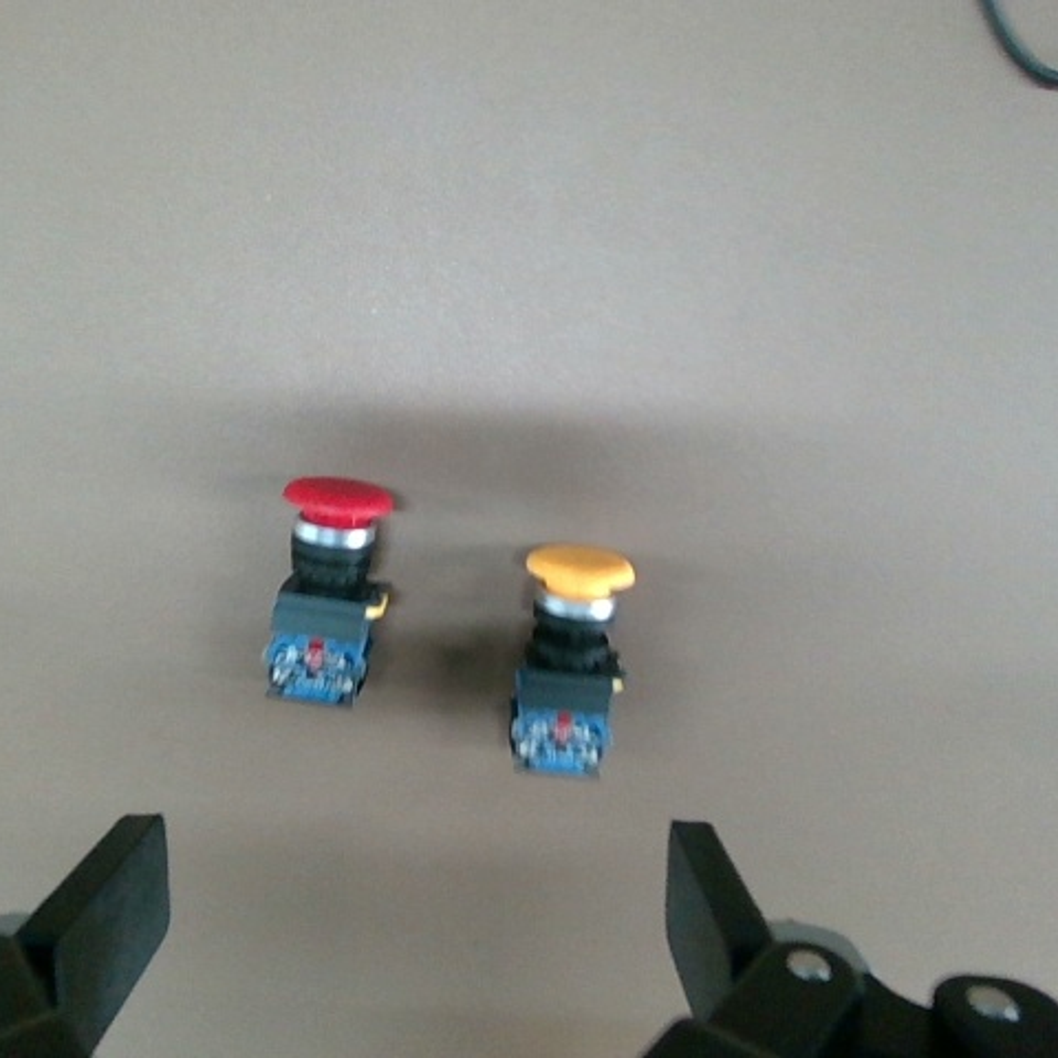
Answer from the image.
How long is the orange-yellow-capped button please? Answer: Approx. 0.036 metres
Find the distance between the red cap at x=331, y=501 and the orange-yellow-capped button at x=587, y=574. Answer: Approx. 0.093 metres
